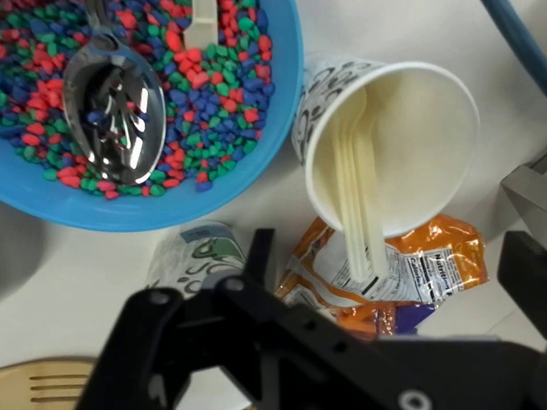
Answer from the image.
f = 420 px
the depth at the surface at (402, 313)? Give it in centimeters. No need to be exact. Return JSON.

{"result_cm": 34}

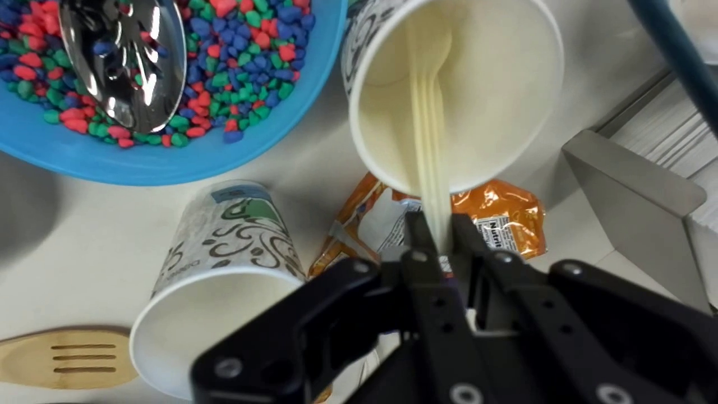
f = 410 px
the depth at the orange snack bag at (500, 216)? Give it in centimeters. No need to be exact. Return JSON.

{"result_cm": 29}

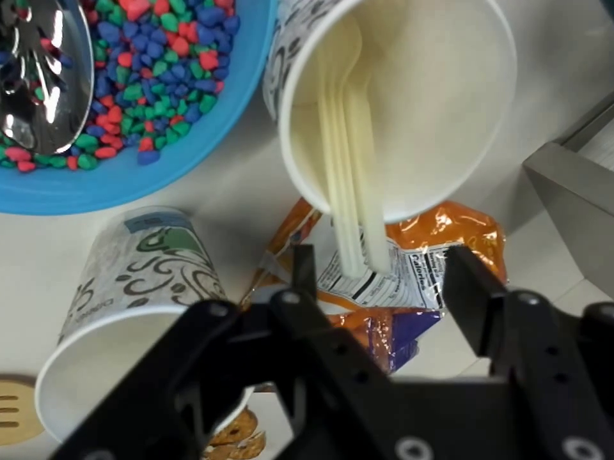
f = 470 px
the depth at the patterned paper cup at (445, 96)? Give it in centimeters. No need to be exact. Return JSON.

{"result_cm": 20}

